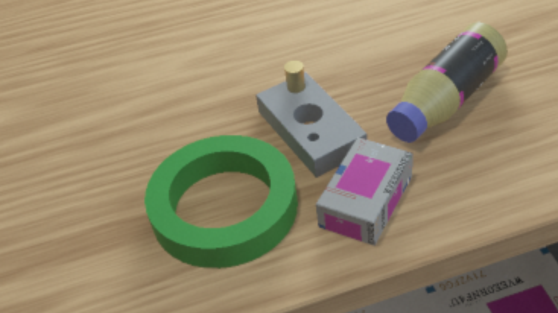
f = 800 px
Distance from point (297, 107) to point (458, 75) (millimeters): 131 mm
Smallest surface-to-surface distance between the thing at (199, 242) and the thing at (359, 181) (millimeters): 19 mm
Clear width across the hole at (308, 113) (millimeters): 24 mm
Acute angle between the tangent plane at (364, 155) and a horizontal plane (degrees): 0°
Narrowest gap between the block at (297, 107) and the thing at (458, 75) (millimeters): 20 mm
